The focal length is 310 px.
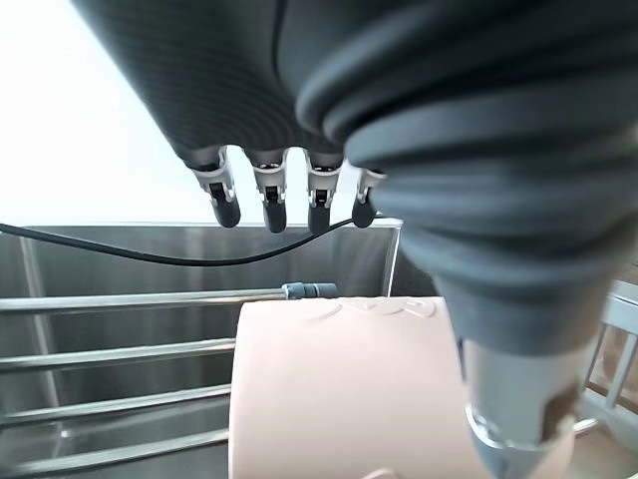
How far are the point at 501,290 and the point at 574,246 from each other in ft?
0.050

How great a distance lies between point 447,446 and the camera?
0.303 feet

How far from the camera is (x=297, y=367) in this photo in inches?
3.96

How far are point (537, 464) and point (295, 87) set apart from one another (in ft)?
0.372

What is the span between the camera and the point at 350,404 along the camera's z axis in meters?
0.094

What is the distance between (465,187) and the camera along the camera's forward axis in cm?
6.2

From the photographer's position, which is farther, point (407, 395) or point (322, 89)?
point (407, 395)

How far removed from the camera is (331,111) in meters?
0.068

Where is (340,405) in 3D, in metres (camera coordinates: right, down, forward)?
(0.004, 0.045, 0.094)

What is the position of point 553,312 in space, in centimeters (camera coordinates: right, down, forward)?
(4.8, 1.2, 6.5)

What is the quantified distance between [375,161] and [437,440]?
0.271 ft

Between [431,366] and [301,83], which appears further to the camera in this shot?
[431,366]

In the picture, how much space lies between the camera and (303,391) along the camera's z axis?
0.096 meters

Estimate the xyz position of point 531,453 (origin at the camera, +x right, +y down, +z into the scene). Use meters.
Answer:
(0.053, 0.052, 0.081)

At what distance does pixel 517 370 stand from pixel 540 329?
13mm

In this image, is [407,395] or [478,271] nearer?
[478,271]

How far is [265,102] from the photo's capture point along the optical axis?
77 millimetres

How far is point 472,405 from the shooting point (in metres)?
0.086

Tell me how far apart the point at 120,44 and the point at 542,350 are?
4.37 inches

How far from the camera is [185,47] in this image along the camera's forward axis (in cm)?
6.4
